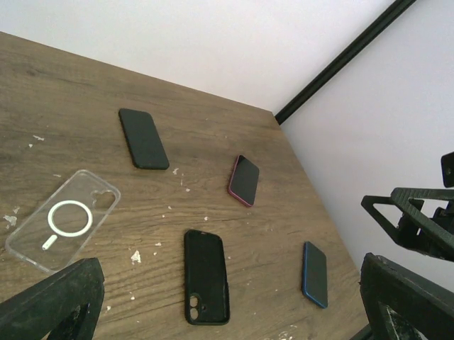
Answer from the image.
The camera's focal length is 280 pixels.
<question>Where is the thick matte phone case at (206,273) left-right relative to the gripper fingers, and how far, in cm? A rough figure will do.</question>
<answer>4 cm left</answer>
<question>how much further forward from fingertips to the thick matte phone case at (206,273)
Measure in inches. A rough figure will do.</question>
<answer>11 in</answer>
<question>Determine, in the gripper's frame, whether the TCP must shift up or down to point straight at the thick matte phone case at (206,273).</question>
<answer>down</answer>
